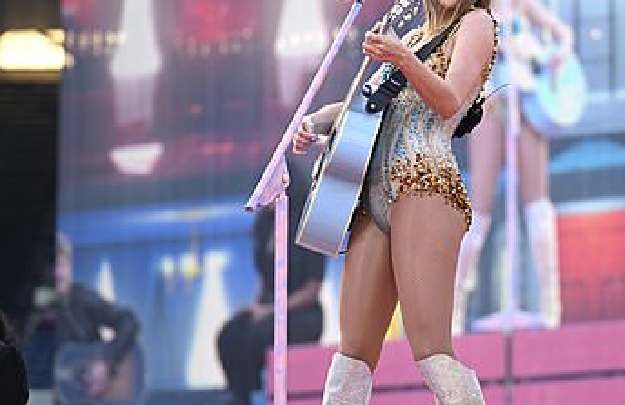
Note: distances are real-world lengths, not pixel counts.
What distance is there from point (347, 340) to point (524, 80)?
14.0m

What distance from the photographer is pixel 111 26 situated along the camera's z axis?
24.2 metres

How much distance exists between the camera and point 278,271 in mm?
7562

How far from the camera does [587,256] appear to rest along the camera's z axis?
2130cm

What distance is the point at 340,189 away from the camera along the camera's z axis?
7.54 m

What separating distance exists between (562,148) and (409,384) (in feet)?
5.07

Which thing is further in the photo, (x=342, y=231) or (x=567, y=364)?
(x=567, y=364)

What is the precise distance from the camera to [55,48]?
38065 millimetres

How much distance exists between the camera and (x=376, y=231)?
765 cm

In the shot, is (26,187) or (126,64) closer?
(126,64)

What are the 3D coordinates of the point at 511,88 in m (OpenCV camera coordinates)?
(1.09, -0.63, 21.45)

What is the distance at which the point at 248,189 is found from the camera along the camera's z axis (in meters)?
23.1

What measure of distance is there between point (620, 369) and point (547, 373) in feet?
1.38

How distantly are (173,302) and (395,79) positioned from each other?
15.9 meters

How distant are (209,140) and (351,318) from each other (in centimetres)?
1590

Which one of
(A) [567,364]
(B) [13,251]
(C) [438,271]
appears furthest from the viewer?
(B) [13,251]

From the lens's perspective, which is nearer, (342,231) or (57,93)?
(342,231)

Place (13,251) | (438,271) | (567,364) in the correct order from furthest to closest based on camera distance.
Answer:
(13,251)
(567,364)
(438,271)

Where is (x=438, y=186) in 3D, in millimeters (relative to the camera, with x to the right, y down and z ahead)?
(244, -32, 7578)

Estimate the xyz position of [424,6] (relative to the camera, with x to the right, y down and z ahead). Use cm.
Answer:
(22, -39, 788)

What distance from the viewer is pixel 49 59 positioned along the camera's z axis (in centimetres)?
3825

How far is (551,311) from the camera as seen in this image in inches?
841

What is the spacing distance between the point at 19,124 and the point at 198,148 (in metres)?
15.4
